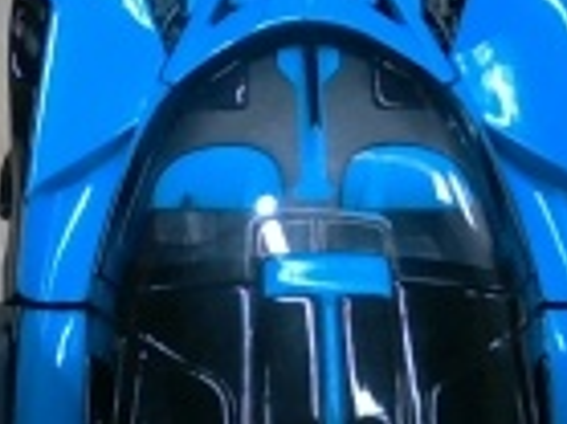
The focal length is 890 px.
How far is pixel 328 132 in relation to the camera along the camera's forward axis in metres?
0.09

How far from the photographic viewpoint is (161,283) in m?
0.08

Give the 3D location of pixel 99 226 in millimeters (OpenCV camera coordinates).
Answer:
(-17, 1, 81)

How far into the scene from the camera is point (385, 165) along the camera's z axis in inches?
3.32

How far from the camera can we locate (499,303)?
0.08 m

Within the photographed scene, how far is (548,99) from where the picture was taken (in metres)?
0.09

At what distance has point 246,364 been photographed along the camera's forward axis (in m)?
0.08

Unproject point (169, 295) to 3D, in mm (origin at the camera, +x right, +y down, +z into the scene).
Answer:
(-10, 8, 79)

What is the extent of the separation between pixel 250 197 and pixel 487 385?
0.03 meters

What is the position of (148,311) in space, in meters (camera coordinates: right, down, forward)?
(-0.012, 0.009, 0.079)

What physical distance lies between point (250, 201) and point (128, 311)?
15 millimetres

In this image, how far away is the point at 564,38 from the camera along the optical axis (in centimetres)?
9.0

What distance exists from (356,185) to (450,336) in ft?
0.05

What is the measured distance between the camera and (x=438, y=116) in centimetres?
8.7

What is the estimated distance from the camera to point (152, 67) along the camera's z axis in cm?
8.7

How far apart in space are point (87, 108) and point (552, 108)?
0.144 ft
